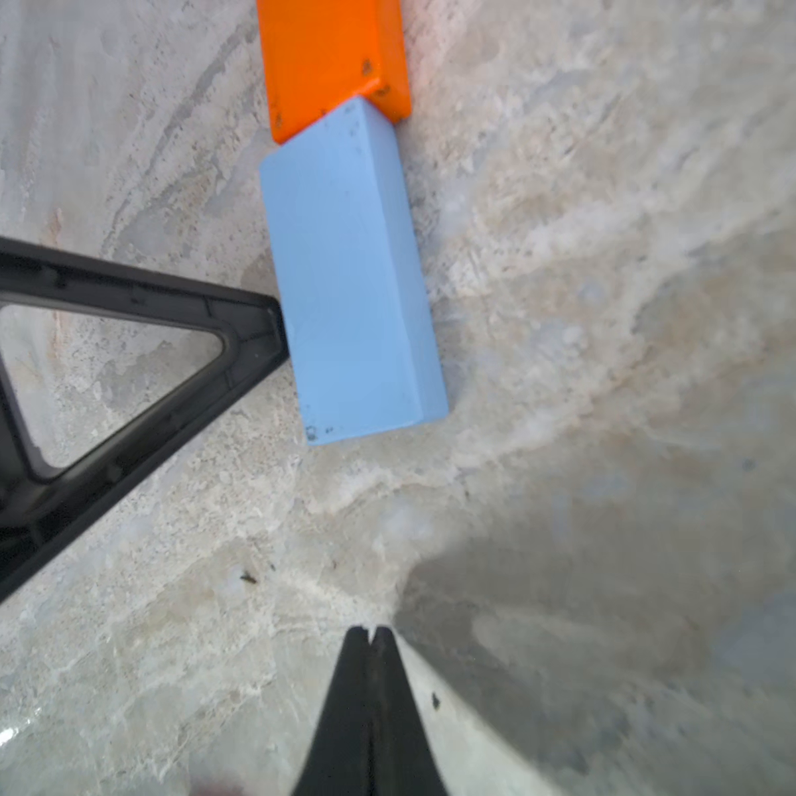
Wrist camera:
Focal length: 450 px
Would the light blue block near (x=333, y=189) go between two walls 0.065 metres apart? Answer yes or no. Yes
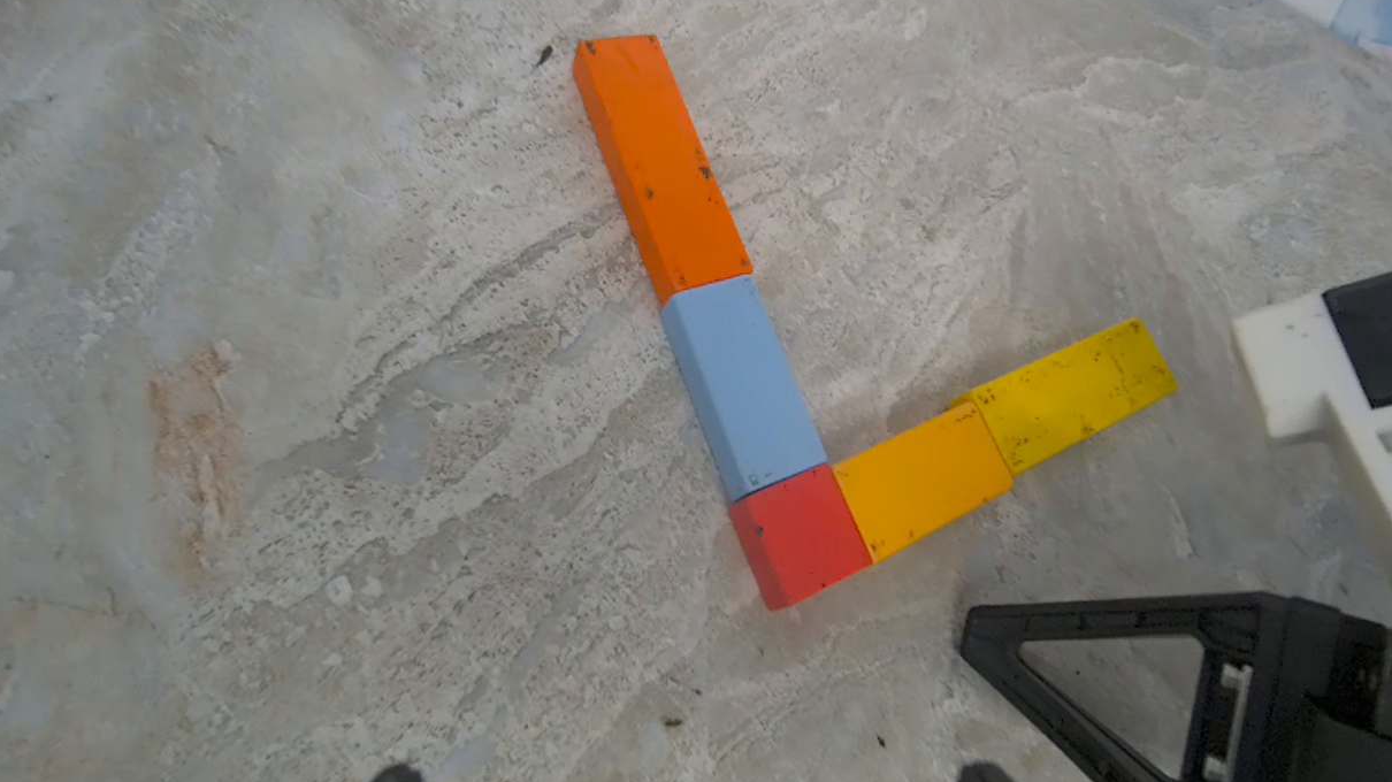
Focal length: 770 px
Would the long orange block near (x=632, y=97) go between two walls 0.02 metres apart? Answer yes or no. No
